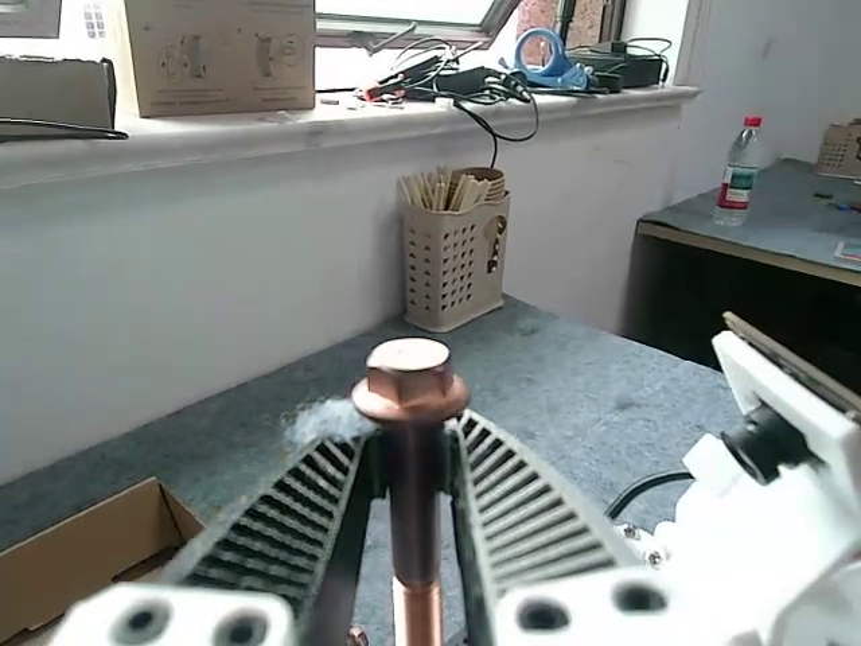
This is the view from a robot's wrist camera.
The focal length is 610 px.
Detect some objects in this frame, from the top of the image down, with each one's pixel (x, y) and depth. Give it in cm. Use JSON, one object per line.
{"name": "brown cardboard box", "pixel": [171, 57], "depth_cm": 53.3}
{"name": "brown cardboard box", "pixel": [57, 90], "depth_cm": 42.5}
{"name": "black cable", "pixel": [66, 131], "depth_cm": 43.2}
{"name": "brown cardboard box", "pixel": [840, 151], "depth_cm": 182.4}
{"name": "clear plastic bottle", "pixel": [744, 158], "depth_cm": 123.7}
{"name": "wooden stick", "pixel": [470, 199], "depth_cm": 74.2}
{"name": "beige plastic basket", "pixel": [455, 263], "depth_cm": 74.5}
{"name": "open cardboard box", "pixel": [124, 536], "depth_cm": 41.1}

